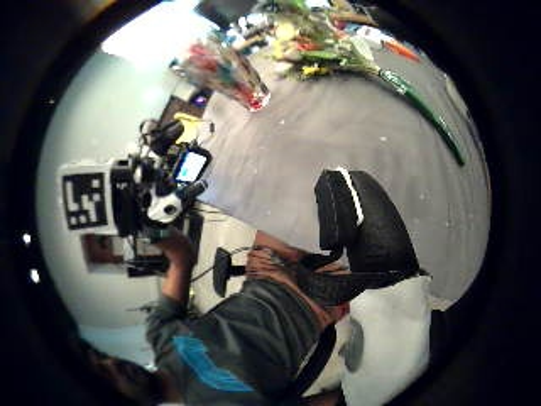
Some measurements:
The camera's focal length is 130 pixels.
What's the camera's distance to the spot at [291, 315] in mm? Answer in a sentence.
Answer: The camera is 314 millimeters from the spot at [291, 315].
What's the camera's distance to the spot at [171, 298] in mm? Answer in a sentence.
Answer: The camera is 327 millimeters from the spot at [171, 298].
What's the camera's distance to the spot at [295, 310] in mm? Answer in a sentence.
Answer: The camera is 329 millimeters from the spot at [295, 310].
What's the camera's distance to the spot at [178, 295] in mm? Answer in a sentence.
Answer: The camera is 344 millimeters from the spot at [178, 295].
What's the camera's distance to the spot at [303, 310] in mm? Answer in a sentence.
Answer: The camera is 334 millimeters from the spot at [303, 310].
